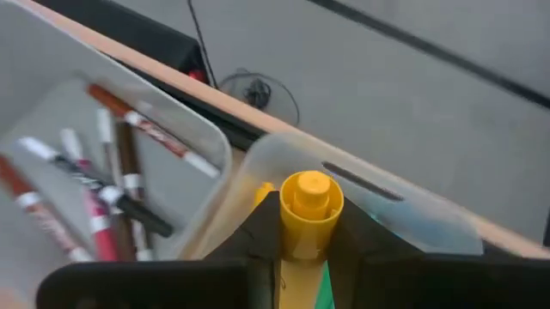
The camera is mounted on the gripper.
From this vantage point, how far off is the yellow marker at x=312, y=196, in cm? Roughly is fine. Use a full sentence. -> The yellow marker at x=312, y=196 lies at roughly 7 centimetres from the camera.
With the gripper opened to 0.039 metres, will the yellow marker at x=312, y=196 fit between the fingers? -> yes
